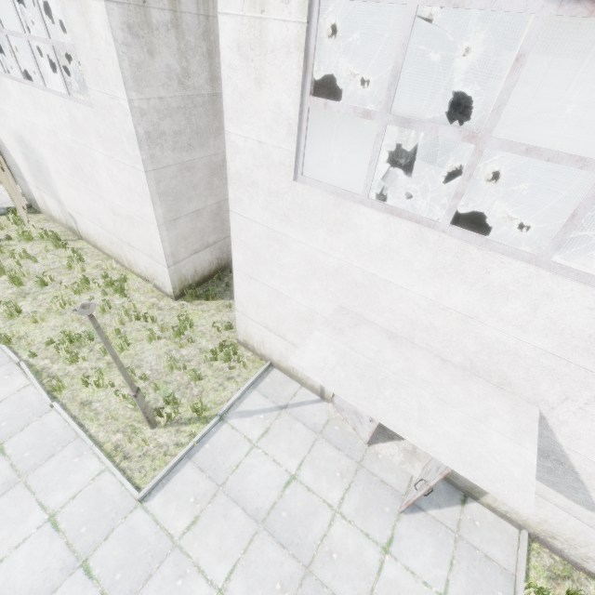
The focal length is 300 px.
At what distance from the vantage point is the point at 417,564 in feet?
16.8

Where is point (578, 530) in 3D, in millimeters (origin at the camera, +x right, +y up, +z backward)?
(4560, -3776, -4824)

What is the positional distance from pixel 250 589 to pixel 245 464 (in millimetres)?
1839

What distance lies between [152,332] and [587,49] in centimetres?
1104

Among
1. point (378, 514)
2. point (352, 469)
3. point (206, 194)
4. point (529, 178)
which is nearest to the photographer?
point (378, 514)

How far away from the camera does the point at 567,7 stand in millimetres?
2348

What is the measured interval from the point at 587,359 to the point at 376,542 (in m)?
4.50

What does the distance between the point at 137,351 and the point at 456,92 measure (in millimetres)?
18891

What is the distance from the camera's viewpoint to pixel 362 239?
4.38m

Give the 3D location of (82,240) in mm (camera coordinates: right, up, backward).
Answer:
(-8133, 2161, -11242)

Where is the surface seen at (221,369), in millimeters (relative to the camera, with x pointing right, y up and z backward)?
(-1941, -1846, -7621)

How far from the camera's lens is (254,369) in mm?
7715

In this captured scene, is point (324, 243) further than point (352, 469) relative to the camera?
No

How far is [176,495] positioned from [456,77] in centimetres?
1963

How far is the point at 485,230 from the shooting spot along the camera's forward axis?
15055 mm

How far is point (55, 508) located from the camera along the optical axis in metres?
5.21

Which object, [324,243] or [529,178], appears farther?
[529,178]

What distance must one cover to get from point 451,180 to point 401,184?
2.62 m

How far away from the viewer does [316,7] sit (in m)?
3.30

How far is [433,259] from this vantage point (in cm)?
393

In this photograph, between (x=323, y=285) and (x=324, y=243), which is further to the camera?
(x=323, y=285)

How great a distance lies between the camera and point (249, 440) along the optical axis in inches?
251

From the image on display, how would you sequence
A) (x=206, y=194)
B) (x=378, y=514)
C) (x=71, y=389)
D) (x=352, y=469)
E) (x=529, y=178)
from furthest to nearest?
(x=529, y=178) > (x=206, y=194) > (x=71, y=389) > (x=352, y=469) > (x=378, y=514)
